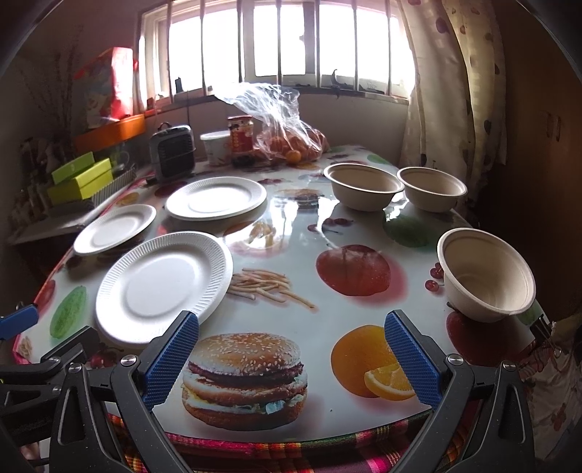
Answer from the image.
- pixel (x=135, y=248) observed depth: 10.1 in
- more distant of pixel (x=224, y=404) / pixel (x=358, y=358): Pixel (x=358, y=358)
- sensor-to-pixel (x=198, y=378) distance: 5.5 in
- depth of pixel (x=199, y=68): 23.0 in
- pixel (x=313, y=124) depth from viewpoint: 28.1 in
